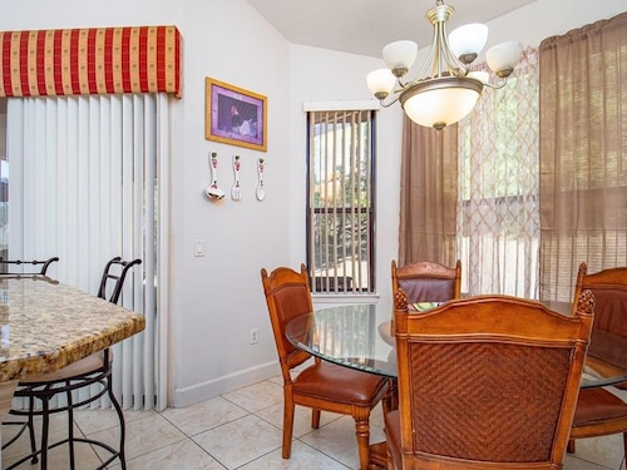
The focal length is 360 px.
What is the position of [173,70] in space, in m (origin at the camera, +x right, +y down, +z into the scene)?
(-0.89, -1.04, 2.20)

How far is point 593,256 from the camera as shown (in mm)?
2246

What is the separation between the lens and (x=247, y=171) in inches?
110

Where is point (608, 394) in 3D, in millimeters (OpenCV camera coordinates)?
(1342, 722, 1730)

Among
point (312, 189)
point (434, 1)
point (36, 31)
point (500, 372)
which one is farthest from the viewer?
point (312, 189)

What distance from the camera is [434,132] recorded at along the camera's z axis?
297 cm

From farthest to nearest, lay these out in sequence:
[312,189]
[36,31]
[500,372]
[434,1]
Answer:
[312,189]
[434,1]
[36,31]
[500,372]

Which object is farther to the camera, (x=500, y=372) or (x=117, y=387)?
(x=117, y=387)

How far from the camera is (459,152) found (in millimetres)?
2930

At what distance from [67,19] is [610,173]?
3.54 meters

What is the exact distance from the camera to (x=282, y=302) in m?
1.90

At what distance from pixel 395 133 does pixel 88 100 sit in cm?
248

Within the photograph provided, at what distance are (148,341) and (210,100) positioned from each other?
1.70 metres

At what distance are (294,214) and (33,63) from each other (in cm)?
212

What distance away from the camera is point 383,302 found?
3.31m

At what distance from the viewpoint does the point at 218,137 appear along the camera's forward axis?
2.56 m

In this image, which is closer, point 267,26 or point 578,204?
point 578,204

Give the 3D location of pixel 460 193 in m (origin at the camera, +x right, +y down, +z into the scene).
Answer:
(1.18, -0.34, 2.93)

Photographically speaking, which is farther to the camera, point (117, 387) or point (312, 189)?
point (312, 189)

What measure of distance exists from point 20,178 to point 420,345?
2.68m

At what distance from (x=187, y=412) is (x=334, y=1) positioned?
306cm

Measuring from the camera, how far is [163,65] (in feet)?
7.16

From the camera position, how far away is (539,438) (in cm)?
100
